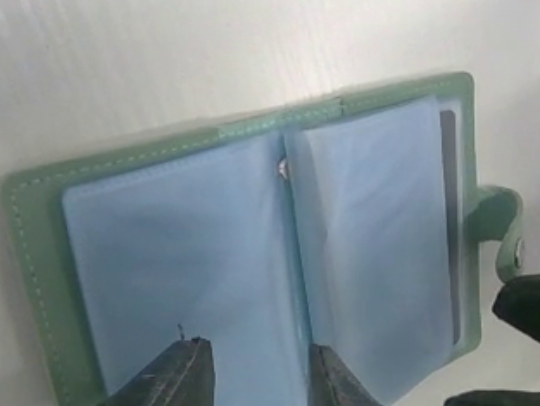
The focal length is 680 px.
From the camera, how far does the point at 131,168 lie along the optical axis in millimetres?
177

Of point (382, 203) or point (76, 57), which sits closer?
point (76, 57)

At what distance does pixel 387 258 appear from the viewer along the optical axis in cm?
22.0

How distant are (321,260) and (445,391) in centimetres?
9.6

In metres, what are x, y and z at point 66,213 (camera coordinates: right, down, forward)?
(-0.050, 0.003, 0.166)

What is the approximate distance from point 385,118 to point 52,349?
4.68 inches

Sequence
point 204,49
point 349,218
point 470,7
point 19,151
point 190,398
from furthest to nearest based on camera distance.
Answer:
point 470,7, point 349,218, point 204,49, point 19,151, point 190,398

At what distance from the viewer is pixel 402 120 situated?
218 millimetres

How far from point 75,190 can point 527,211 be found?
182 mm

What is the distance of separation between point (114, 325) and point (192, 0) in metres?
0.086

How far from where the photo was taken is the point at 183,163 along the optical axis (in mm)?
181

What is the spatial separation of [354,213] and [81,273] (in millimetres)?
83

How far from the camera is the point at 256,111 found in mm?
196

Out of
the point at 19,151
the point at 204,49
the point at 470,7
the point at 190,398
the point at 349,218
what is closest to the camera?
the point at 190,398

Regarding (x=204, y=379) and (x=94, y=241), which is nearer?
(x=204, y=379)

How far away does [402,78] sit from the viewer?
224mm

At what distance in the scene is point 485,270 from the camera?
262 millimetres

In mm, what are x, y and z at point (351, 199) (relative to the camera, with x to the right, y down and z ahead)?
(24, -1, 205)

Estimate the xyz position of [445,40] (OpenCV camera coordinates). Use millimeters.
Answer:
(58, -53, 232)

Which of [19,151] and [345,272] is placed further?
[345,272]

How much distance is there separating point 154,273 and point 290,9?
0.083 meters

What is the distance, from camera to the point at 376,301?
221mm

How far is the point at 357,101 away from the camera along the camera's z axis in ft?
0.697
